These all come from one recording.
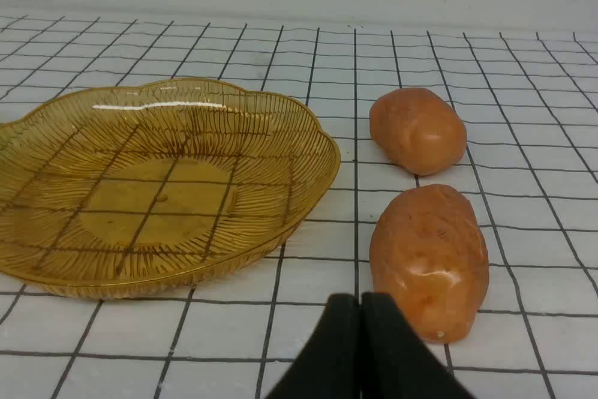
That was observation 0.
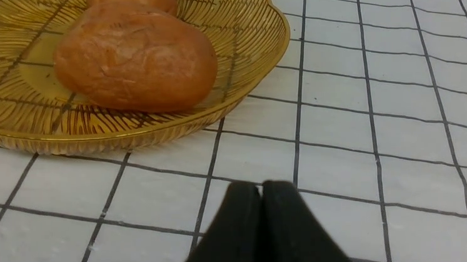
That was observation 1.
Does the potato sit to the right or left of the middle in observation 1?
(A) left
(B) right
(A) left
